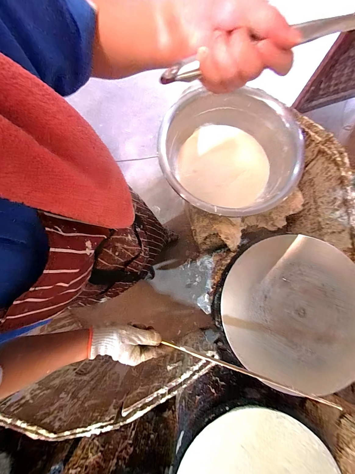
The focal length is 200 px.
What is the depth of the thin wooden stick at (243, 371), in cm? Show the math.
Edge pixels: (162, 341), (342, 409)
Real size ≈ 35.5 cm
Apparent size = √((342 - 162)² + (409 - 341)²) = 192 px
Depth = focal length · real size / apparent size = 200 · 35.5 / 192 = 37.0 cm
